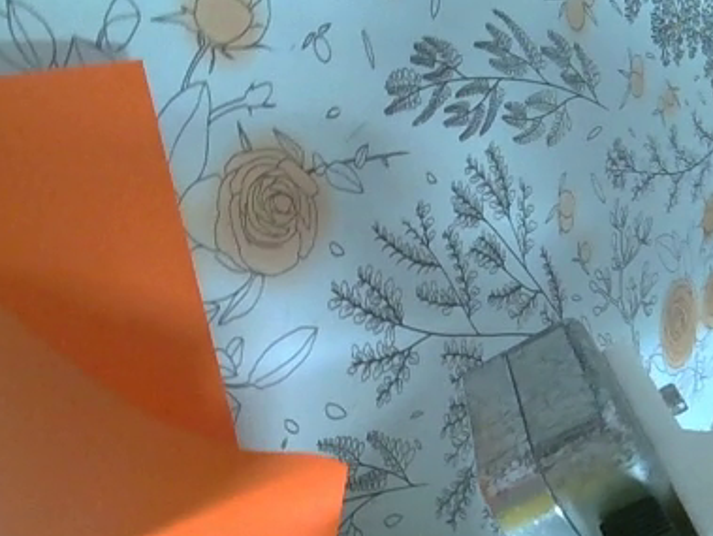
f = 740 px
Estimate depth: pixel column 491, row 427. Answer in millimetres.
Its depth is about 112 millimetres.
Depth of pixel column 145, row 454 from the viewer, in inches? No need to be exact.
The depth is 5 inches.
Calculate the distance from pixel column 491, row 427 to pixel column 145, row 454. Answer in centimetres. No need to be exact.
Around 6 centimetres, point to point.
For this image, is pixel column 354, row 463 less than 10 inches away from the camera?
yes
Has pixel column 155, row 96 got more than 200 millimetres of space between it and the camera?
no
